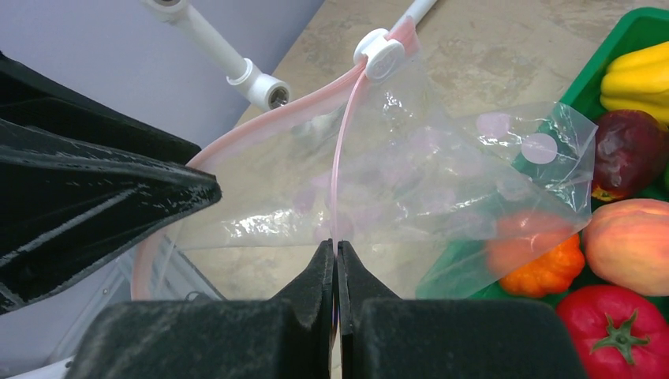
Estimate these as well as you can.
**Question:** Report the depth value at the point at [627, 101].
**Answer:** about 33.2 cm

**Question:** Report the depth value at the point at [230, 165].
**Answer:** about 56.9 cm

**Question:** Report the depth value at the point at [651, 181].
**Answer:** about 29.5 cm

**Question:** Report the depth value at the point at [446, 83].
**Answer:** about 46.5 cm

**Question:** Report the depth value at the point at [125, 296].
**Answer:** about 56.0 cm

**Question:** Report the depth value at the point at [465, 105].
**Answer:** about 44.2 cm

